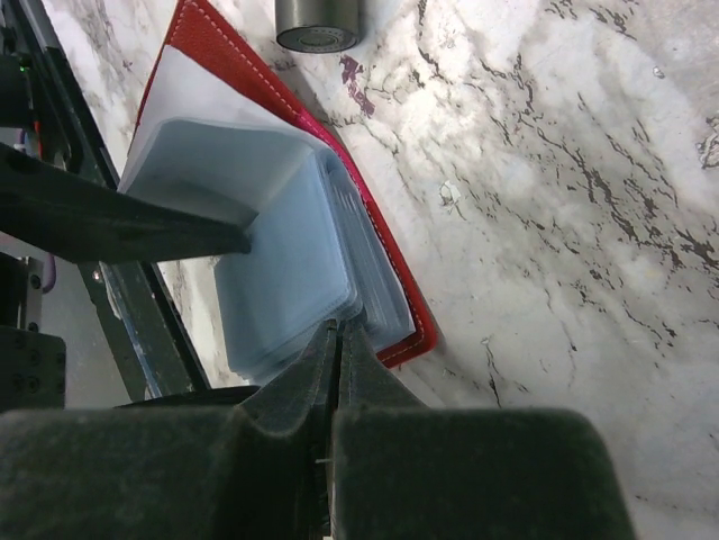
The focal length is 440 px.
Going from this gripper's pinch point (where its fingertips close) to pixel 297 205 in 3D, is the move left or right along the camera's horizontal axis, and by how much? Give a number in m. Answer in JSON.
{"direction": "left", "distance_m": 0.019}

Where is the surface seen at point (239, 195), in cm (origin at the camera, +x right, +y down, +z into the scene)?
(-5.1, -3.2, 18.2)

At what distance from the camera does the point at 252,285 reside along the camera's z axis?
18.8 cm

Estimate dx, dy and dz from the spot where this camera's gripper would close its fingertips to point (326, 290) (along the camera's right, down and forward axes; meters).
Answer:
(-0.007, -0.013, 0.002)

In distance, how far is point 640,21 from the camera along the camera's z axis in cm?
10.0

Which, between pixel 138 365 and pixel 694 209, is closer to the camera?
pixel 694 209

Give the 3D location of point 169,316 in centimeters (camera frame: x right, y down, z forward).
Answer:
(-14.4, 3.2, 32.6)

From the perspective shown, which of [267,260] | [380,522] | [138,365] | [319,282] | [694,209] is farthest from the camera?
[138,365]

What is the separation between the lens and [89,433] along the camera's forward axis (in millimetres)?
33

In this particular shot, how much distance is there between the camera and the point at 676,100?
0.323 feet

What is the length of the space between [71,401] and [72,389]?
23mm

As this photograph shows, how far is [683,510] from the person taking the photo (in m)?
0.11

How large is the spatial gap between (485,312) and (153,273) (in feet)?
0.92

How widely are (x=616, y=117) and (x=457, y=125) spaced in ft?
0.14

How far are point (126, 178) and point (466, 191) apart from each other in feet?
0.41

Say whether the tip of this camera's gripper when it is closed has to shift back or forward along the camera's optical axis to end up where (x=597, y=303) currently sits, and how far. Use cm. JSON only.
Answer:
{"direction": "back", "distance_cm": 3.1}

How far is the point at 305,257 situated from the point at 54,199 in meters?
0.08

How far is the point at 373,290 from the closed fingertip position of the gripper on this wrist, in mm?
16

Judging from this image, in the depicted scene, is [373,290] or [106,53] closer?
[373,290]

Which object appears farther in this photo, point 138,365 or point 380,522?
point 138,365

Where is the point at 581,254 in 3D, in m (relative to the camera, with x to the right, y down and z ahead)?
(0.059, -0.005, 0.118)

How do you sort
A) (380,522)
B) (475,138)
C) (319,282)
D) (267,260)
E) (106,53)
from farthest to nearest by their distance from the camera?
(106,53)
(267,260)
(319,282)
(475,138)
(380,522)

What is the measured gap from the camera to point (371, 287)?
0.491 ft

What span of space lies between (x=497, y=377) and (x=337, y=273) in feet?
0.20

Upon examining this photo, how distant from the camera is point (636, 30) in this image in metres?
0.10

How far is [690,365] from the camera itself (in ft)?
0.35

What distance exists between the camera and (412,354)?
16.0 centimetres
